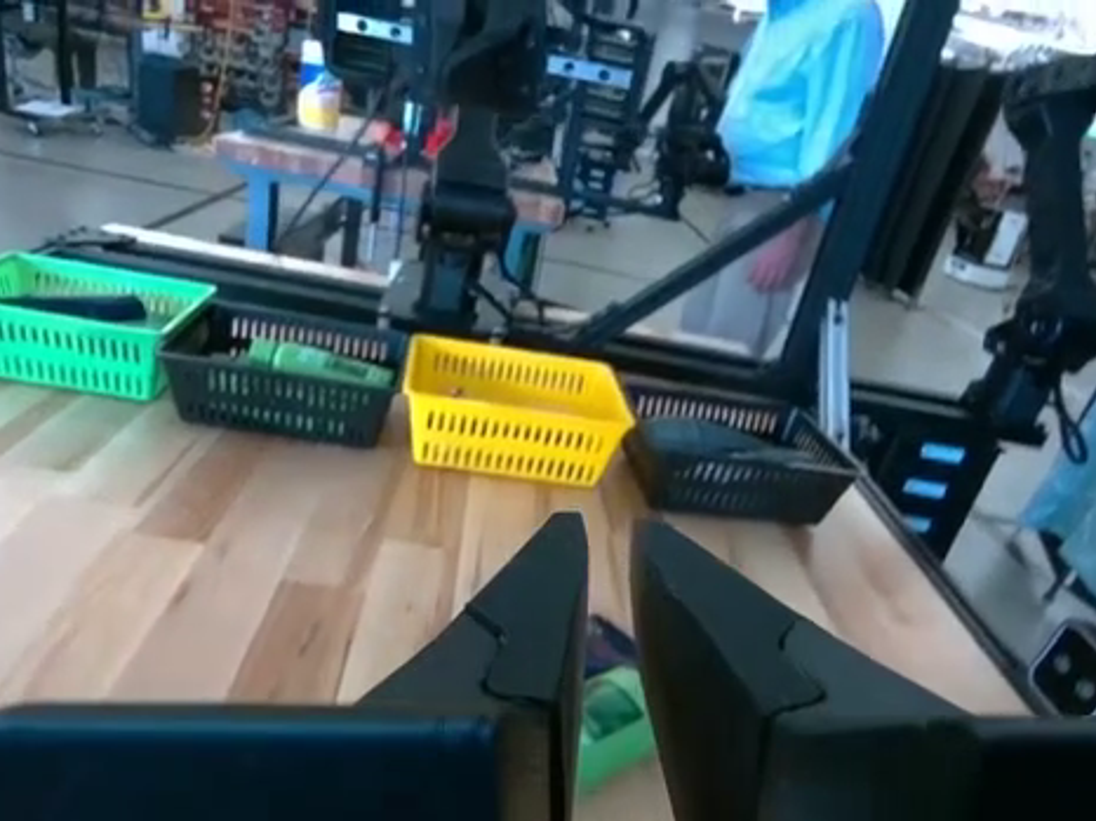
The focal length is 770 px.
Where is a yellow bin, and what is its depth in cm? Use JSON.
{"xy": [518, 412], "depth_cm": 49.4}
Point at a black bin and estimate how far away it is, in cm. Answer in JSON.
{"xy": [236, 396], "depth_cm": 49.1}
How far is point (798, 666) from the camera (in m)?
0.064
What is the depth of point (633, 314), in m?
0.745
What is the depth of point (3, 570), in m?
0.351
